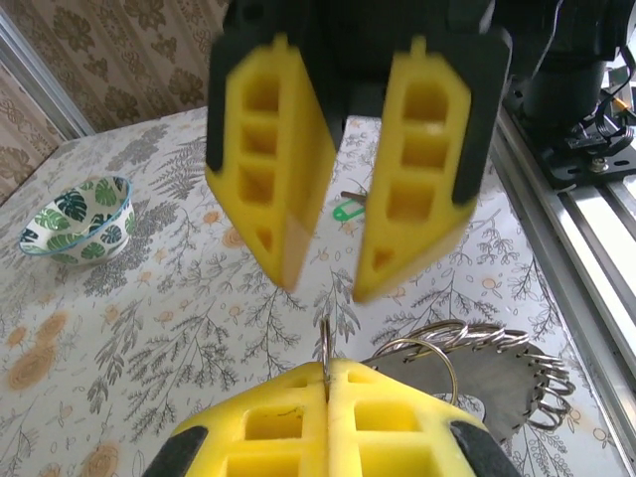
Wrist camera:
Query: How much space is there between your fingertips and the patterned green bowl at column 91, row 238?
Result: Right now, the patterned green bowl at column 91, row 238 is 36.0 centimetres from the gripper tips.
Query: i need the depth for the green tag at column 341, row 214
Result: The camera sees the green tag at column 341, row 214 at a depth of 37.7 centimetres.
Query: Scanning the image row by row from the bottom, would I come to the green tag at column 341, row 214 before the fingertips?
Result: No.
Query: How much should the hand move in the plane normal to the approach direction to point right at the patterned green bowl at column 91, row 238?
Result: The sideways and vertical offset from the gripper's axis to the patterned green bowl at column 91, row 238 is 22.6 centimetres left and 9.0 centimetres down.
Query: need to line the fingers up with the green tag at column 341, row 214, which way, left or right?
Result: Horizontally, the green tag at column 341, row 214 is offset from the gripper to the right.
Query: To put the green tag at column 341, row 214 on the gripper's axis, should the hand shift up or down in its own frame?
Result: In the tool frame, the vertical direction toward the green tag at column 341, row 214 is down.
